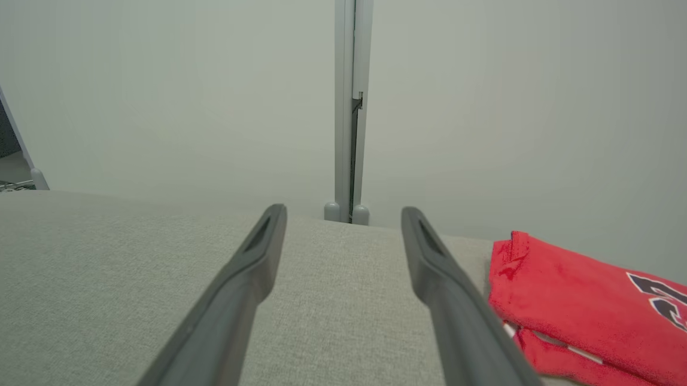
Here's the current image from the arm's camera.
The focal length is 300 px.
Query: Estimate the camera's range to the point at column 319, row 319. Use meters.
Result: 0.25 meters
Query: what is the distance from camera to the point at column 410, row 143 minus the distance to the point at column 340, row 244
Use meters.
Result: 0.24 meters
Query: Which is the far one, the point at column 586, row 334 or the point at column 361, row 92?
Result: the point at column 361, row 92
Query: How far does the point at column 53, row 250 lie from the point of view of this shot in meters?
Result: 0.33 meters
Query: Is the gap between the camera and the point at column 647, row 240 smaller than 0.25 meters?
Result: no
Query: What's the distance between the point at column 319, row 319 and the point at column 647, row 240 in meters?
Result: 0.72 meters
